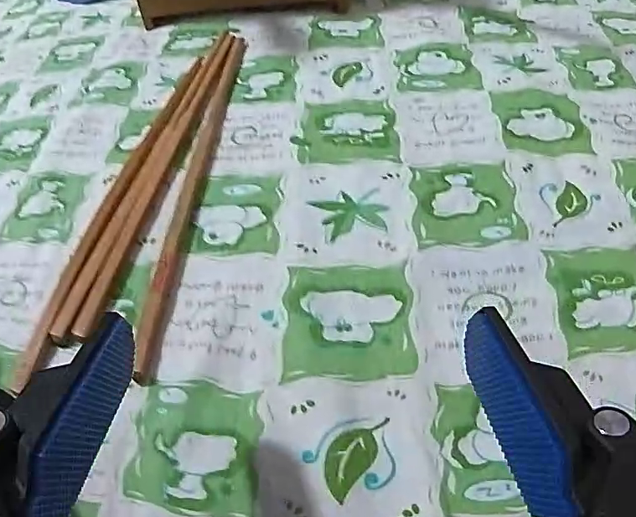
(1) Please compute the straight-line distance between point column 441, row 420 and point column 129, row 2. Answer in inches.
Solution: The straight-line distance between point column 441, row 420 and point column 129, row 2 is 14.2 inches.
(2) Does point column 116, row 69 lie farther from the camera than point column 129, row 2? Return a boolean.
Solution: false
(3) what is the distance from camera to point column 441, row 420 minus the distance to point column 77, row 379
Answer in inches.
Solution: The difference in camera distance, point column 441, row 420 minus point column 77, row 379, is 2.2 inches.
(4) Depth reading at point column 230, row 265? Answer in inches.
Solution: The scene depth at point column 230, row 265 is 7.5 inches.
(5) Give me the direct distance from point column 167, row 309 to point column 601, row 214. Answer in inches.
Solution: Straight-line distance, point column 167, row 309 to point column 601, row 214: 6.7 inches.
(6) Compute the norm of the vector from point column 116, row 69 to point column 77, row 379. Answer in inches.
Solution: The distance of point column 116, row 69 from point column 77, row 379 is about 9.7 inches.
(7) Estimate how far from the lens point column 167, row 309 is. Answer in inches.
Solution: The camera is separated from point column 167, row 309 by 7.1 inches.
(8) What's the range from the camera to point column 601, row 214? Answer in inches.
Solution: Measured from the camera, point column 601, row 214 is 7.3 inches away.
